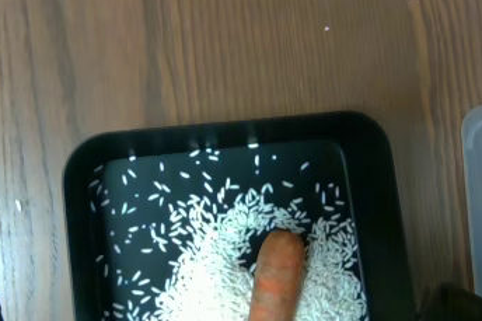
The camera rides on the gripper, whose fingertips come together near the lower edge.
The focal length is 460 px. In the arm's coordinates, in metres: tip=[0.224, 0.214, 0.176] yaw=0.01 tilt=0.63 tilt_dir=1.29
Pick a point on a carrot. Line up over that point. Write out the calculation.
Carrot: at (282, 253)
Spot straight below the gripper: (145, 247)
Gap right in the image ≈ 0.078 m
Gap up in the image ≈ -0.002 m
Image right, in the arm's axes = (cos(yaw), sin(yaw)) = (cos(0.01), sin(0.01)) = (1.000, 0.010)
Image up, in the arm's axes = (-sin(yaw), cos(yaw)) = (-0.010, 1.000)
Move = gap right · image right + gap up · image up = 0.078 · (1.000, 0.010) + (-0.002) · (-0.010, 1.000) = (0.078, -0.001) m
New position = tip + move = (0.224, 0.214) + (0.078, -0.001) = (0.302, 0.213) m
Distance to move = √(0.078² + (-0.001)²) = 0.078 m
Lined up to begin with (within 0.02 m)? 0.078 ≥ 0.02, so no
